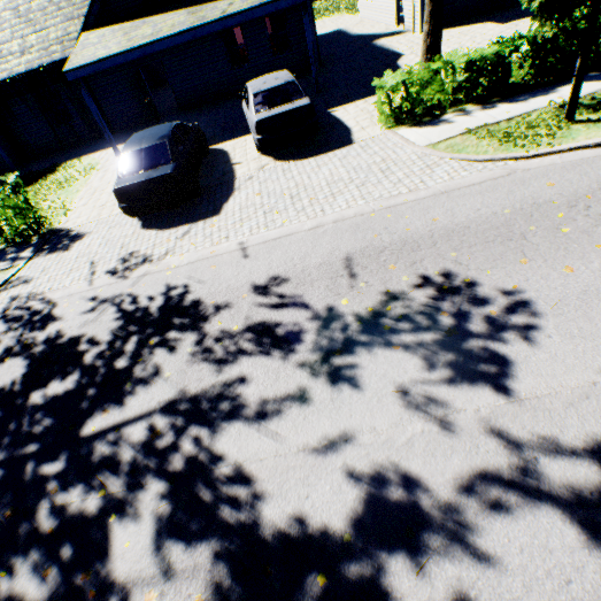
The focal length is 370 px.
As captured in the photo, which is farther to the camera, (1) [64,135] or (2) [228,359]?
(1) [64,135]

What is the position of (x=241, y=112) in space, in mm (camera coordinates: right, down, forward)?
(-2464, -7833, 14836)

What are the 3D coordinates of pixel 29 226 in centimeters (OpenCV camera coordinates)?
(-764, -207, 974)

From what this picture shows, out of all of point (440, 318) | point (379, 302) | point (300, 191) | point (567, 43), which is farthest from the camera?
point (567, 43)

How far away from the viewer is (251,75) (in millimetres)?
16967

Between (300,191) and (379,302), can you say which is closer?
(379,302)

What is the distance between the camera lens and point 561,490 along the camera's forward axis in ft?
11.6

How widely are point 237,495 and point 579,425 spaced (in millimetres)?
3553

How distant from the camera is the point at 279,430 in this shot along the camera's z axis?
14.7 ft

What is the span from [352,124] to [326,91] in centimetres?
423

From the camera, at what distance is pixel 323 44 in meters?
21.0

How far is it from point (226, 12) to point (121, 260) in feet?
32.4

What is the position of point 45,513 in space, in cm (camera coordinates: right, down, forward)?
(-307, 255, 430)

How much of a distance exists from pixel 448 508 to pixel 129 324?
5.53 metres

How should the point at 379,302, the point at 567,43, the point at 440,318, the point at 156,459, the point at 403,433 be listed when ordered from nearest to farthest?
1. the point at 403,433
2. the point at 156,459
3. the point at 440,318
4. the point at 379,302
5. the point at 567,43

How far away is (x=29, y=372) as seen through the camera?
6115 millimetres

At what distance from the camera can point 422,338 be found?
499 centimetres

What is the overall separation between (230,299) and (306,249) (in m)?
1.72

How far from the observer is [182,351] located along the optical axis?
574cm

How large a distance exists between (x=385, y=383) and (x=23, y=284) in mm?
8682

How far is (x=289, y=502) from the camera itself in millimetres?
3886

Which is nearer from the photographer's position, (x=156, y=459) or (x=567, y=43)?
(x=156, y=459)

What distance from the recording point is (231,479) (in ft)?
13.7
